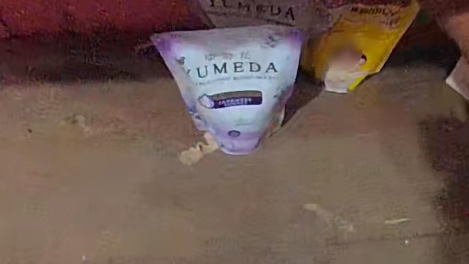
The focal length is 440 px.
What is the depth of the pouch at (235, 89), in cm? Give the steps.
Endpoints: (151, 39), (302, 39)
Actual size ≈ 16.7 cm
Size in the image = 302 - 151 = 151 px
Depth = focal length * actual size / size in the image = 440 * 16.7 / 151 = 48.7 cm
